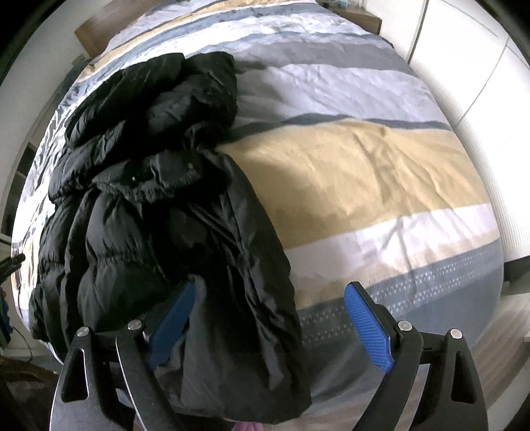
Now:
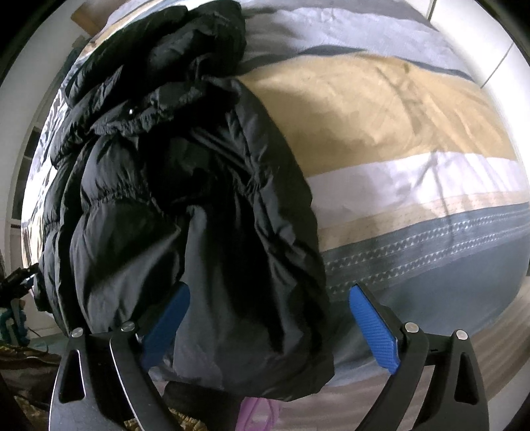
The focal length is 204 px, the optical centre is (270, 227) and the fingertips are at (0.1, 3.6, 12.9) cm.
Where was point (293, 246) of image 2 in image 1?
[275, 313]
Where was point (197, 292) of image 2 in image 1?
[202, 345]
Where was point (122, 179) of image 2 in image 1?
[130, 245]
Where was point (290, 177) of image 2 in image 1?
[272, 254]
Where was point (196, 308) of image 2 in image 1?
[201, 357]
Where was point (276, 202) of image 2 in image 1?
[262, 281]
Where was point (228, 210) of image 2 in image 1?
[223, 281]
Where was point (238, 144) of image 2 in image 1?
[230, 227]
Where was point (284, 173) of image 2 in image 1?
[268, 254]
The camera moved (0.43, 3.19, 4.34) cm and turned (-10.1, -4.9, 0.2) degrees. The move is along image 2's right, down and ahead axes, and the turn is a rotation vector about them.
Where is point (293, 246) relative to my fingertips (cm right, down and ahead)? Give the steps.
Same point in image 1: (275, 313)
Lens distortion: too large to triangulate
Estimated depth ≈ 13.5 cm
Right of the camera = (x − centre x) × depth ÷ focal length = (293 − 270) × 13.5 ÷ 204 = 1.5 cm
Down from the camera = (y − centre y) × depth ÷ focal length = (246 − 227) × 13.5 ÷ 204 = 1.3 cm
From the fingertips = (right, down, depth) − fingertips = (1.5, 1.3, 13.5) − (0.1, 3.6, 12.9) = (1.4, -2.3, 0.6) cm
Would the fingertips close on that exact spot? no
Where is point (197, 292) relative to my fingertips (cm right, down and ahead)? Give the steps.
Same point in image 1: (202, 345)
Lens distortion: too large to triangulate
Estimated depth ≈ 13.6 cm
Right of the camera ≈ -5.3 cm
Down from the camera ≈ 4.7 cm
From the fingertips = (right, down, depth) − fingertips = (-5.3, 4.7, 13.6) − (0.1, 3.6, 12.9) = (-5.4, 1.1, 0.7) cm
Would the fingertips close on that exact spot? no
